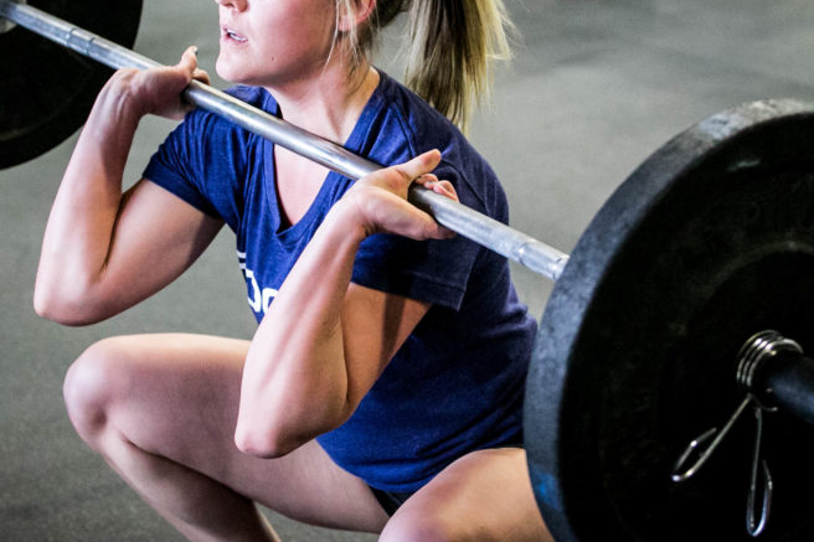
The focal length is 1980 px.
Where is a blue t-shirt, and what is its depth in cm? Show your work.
Location: (453, 277)
Endpoints: (232, 91), (506, 440)
Apparent size = sqrt((506 - 232)**2 + (440 - 91)**2) = 444 px
True size ~ 50.9 cm
Depth = focal length * true size / apparent size = 1980 * 50.9 / 444 = 227.0 cm
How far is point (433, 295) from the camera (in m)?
2.161
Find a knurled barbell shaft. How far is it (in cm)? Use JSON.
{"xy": [294, 138], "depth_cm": 220.6}
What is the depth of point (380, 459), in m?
2.295
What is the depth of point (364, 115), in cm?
227.6
